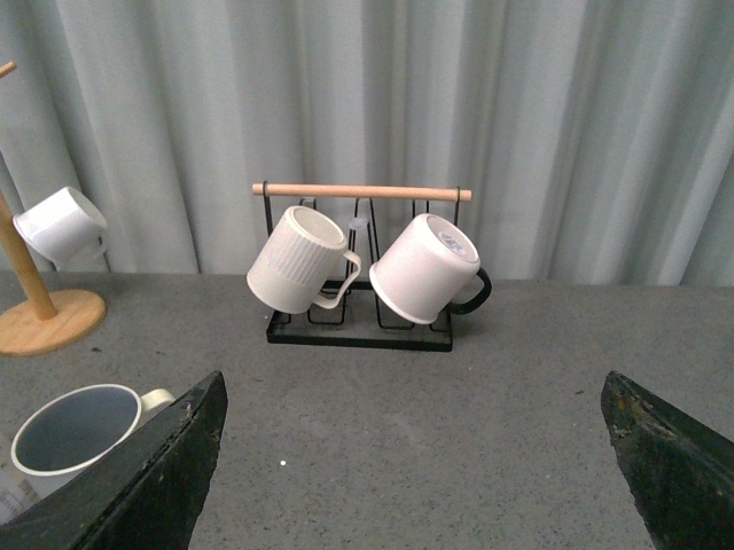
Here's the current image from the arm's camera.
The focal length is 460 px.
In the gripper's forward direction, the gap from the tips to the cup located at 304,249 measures 0.346 m.
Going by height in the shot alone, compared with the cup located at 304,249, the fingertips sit lower.
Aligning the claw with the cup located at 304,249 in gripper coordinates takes 0.074 m to the left and 0.138 m down.
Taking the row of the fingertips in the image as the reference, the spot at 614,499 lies below it.
